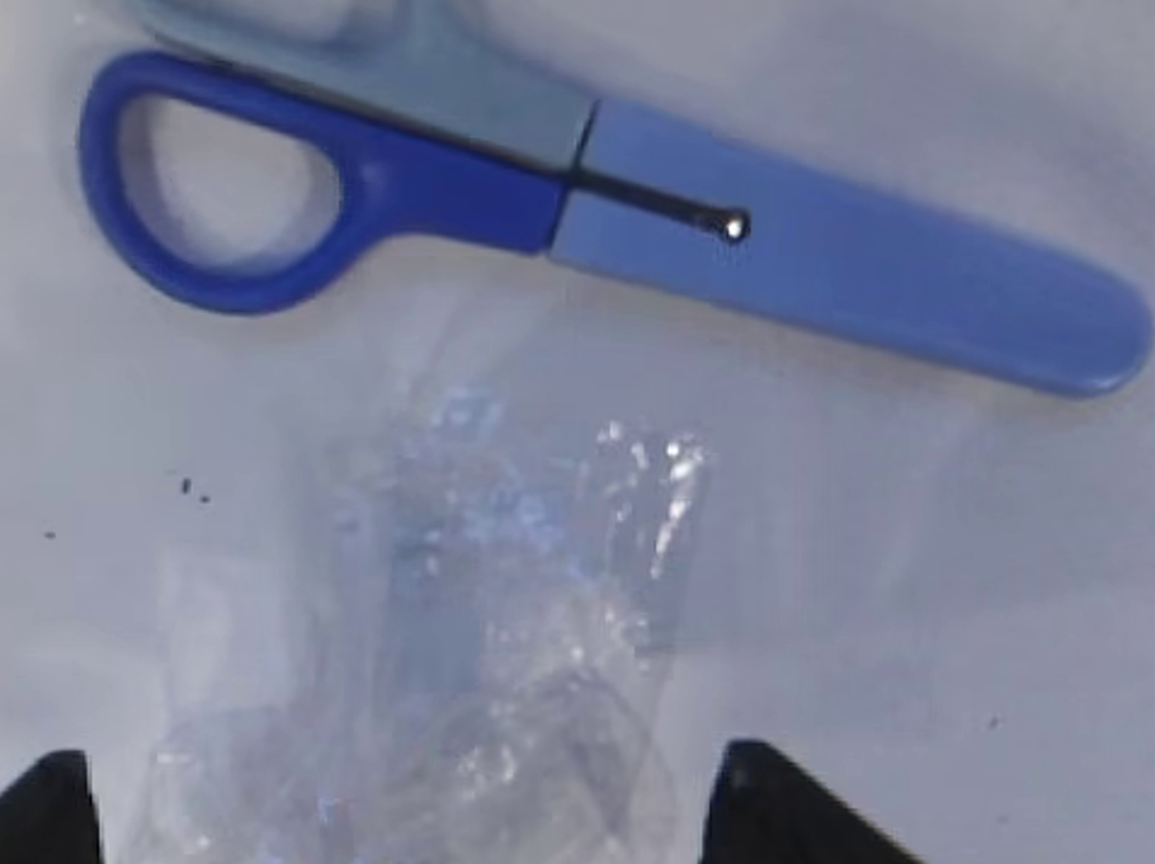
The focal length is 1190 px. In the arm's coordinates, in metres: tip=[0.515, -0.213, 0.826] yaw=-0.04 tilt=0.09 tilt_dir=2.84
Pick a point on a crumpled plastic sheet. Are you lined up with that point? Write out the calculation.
Crumpled plastic sheet: pixel (403, 770)
Going straight down, the gripper lands at: (413, 621)
Error right in the picture ~ -0.001 m
Error up in the picture ~ -0.022 m
Picture right, in the arm's axes = (cos(yaw), sin(yaw)) = (cos(-0.04), sin(-0.04)) = (0.999, -0.040)
Picture up, in the arm's axes = (-sin(yaw), cos(yaw)) = (0.040, 0.999)
Move = error right * picture right + error up * picture up = -0.001 * (0.999, -0.040) + (-0.022) * (0.040, 0.999) = (-0.002, -0.022) m
Goal = tip + move = (0.515, -0.213) + (-0.002, -0.022) = (0.513, -0.235) m
Length of the move = sqrt((-0.002)**2 + (-0.022)**2) = 0.022 m
Lined up (within 0.02 m)? 0.022 >= 0.02, so no
